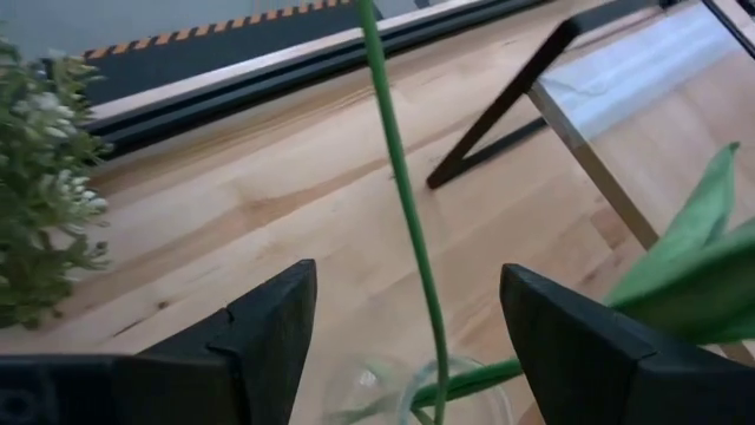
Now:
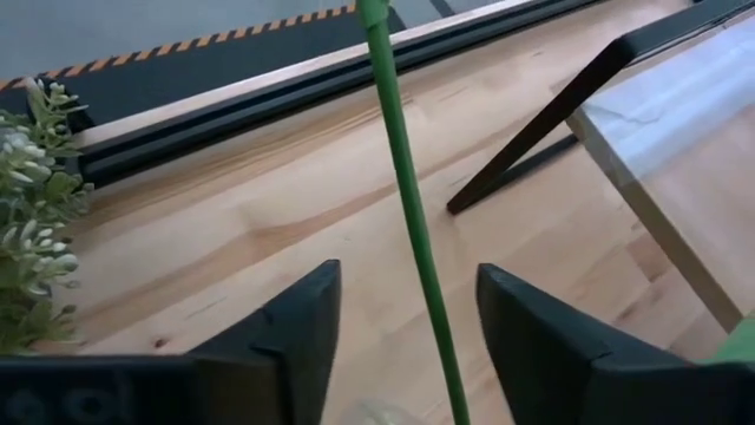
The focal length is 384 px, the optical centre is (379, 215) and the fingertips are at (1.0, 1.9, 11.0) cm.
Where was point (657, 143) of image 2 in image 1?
[605, 112]
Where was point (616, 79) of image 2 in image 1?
[570, 57]
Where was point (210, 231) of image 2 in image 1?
[205, 204]
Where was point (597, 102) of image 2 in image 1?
[552, 76]
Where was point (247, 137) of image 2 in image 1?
[238, 117]
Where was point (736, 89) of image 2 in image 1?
[673, 67]
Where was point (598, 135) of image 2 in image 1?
[554, 105]
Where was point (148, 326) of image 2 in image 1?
[151, 290]
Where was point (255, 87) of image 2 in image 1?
[246, 71]
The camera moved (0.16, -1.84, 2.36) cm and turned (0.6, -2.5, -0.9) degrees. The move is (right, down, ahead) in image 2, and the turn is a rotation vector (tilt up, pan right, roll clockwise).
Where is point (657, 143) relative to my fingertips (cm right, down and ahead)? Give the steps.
In image 1: (605, 112)
Lens distortion: small
With the camera's turn undone = (605, 112) rotated by (-0.6, 2.5, 0.9) degrees = (629, 117)
Disparity in x = 629 − 657 = -28 px
Pixels from centre = 629 − 379 = 250 px
Depth = (focal length × move right − pixels from centre × move ahead) ÷ disparity = (384 × 0.16 − 250 × 2.36) ÷ (-28) = (61.44 − 590) ÷ (-28) = -528.56 ÷ (-28) = 18.9 cm
Right of the camera ≈ 13.9 cm
Down from the camera ≈ -3.6 cm
Offset = (right, down, depth) − fingertips = (13.9, -3.6, 18.9) − (1.0, 1.9, 11.0) = (12.9, -5.5, 7.9) cm
Between the fingers? no
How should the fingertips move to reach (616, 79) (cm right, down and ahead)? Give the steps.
In image 1: (570, 57)
Lens distortion: small
With the camera's turn undone = (570, 57) rotated by (-0.6, 2.5, 0.9) degrees = (593, 61)
Disparity in x = 593 − 616 = -23 px
Pixels from centre = 593 − 379 = 214 px
Depth = (focal length × move right − pixels from centre × move ahead) ÷ disparity = (384 × 0.16 − 214 × 2.36) ÷ (-23) = (61.44 − 505.04) ÷ (-23) = -443.6 ÷ (-23) = 19.3 cm
Right of the camera ≈ 12.1 cm
Down from the camera ≈ -6.9 cm
Offset = (right, down, depth) − fingertips = (12.1, -6.9, 19.3) − (1.0, 1.9, 11.0) = (11.1, -8.8, 8.3) cm
Between the fingers? no
